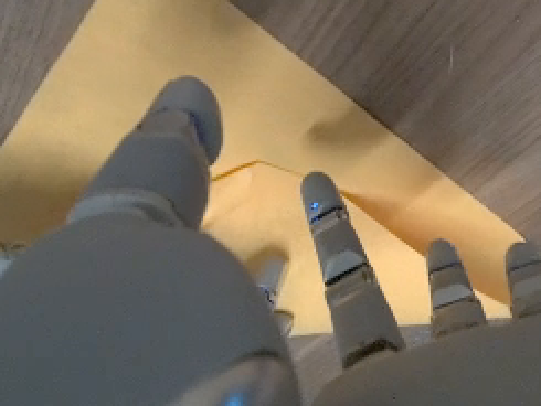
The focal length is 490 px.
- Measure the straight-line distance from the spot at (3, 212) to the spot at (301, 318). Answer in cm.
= 21.7
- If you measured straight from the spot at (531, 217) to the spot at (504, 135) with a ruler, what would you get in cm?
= 8.3
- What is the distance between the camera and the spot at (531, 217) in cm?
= 30.6
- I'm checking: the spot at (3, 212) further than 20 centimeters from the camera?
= yep
